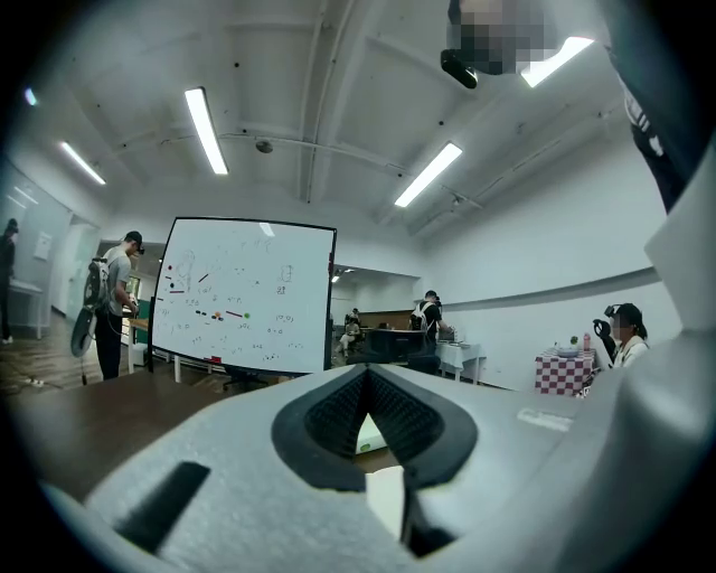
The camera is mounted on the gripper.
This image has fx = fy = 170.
pixel (397, 156) vs pixel (474, 308) farther ... pixel (474, 308)
pixel (305, 296) vs pixel (469, 224) farther ... pixel (469, 224)
pixel (386, 227) vs pixel (459, 244) farther ... pixel (386, 227)
pixel (497, 313) z-depth (meters) ... 2.19
distance pixel (459, 244) to pixel (497, 313) (meters) ... 1.45
Euclidean distance pixel (397, 156) to pixel (469, 224) (meters) ... 1.76
